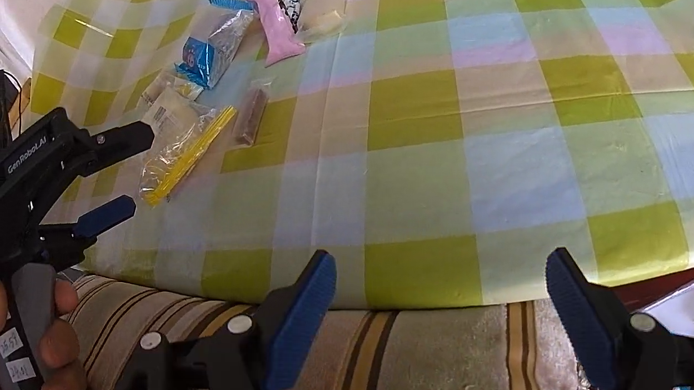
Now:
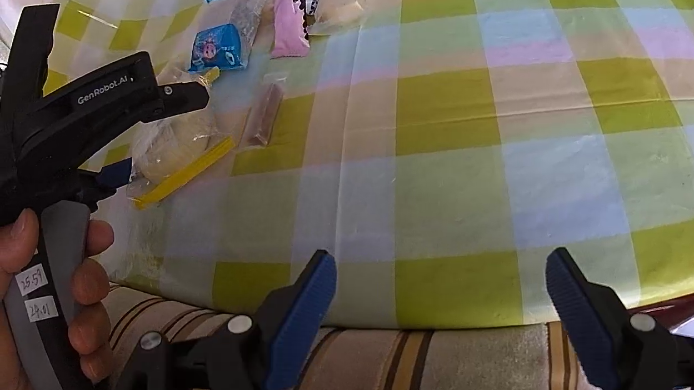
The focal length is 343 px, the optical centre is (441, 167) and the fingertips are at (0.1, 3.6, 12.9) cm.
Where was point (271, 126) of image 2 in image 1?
[257, 127]
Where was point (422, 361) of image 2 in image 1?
[385, 337]
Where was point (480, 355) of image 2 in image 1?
[440, 332]
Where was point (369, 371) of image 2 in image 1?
[336, 345]
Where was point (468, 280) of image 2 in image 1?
[430, 262]
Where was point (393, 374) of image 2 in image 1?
[359, 348]
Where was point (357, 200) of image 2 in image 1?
[332, 191]
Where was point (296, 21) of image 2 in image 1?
[286, 27]
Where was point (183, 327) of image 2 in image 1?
[172, 315]
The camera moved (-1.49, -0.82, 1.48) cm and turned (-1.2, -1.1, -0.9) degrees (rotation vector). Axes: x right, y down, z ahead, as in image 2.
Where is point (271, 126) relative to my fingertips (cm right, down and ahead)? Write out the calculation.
In image 1: (257, 127)
Lens distortion: too large to triangulate
Estimated depth ≈ 20.4 cm
Right of the camera ≈ -11.1 cm
Down from the camera ≈ -2.7 cm
Offset = (right, down, depth) - fingertips = (-11.1, -2.7, 20.4) - (0.1, 3.6, 12.9) = (-11.2, -6.3, 7.5) cm
Would closing now pinch that exact spot? no
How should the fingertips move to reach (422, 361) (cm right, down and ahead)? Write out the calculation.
In image 1: (385, 337)
Lens distortion: too large to triangulate
Estimated depth ≈ 12.4 cm
Right of the camera ≈ -0.8 cm
Down from the camera ≈ 7.9 cm
Offset = (right, down, depth) - fingertips = (-0.8, 7.9, 12.4) - (0.1, 3.6, 12.9) = (-0.9, 4.3, -0.5) cm
Would closing now pinch that exact spot? no
